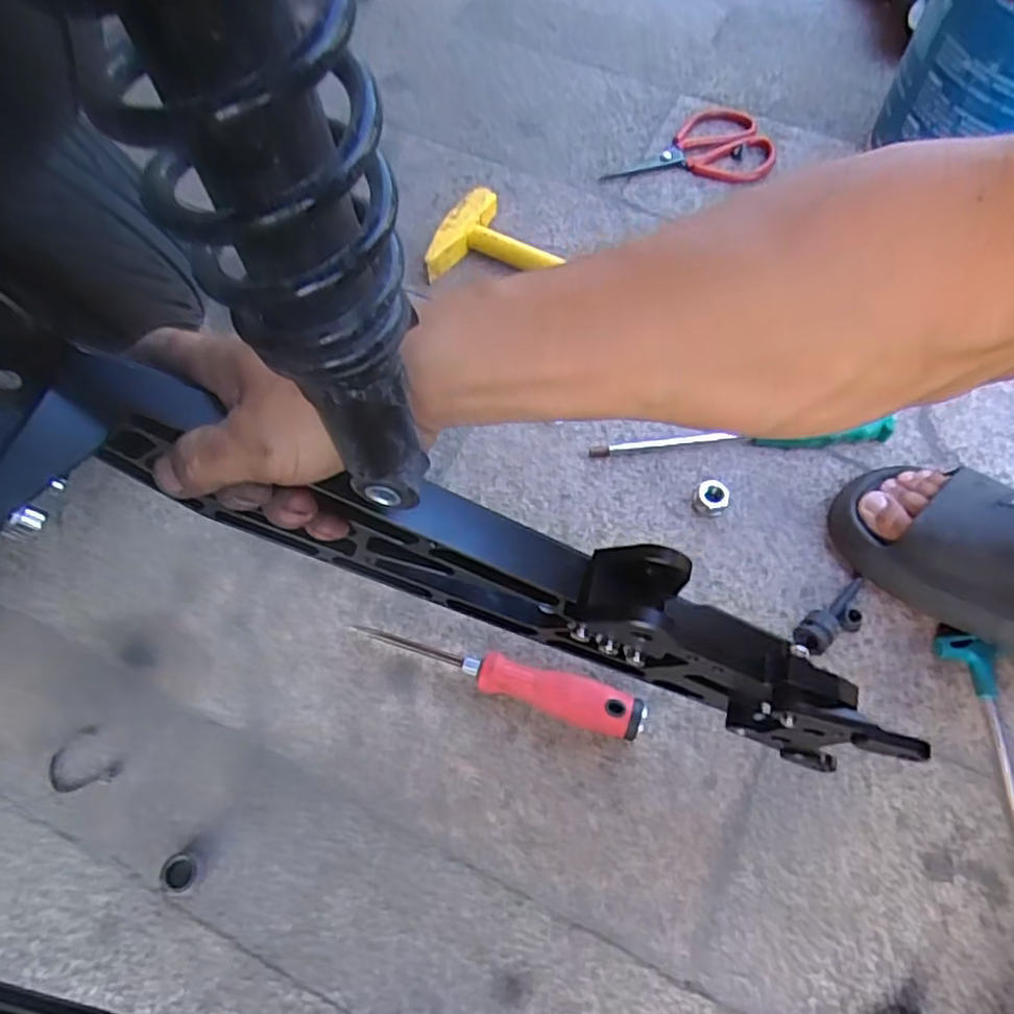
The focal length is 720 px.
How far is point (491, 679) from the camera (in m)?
0.474
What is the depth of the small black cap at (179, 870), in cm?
44.1
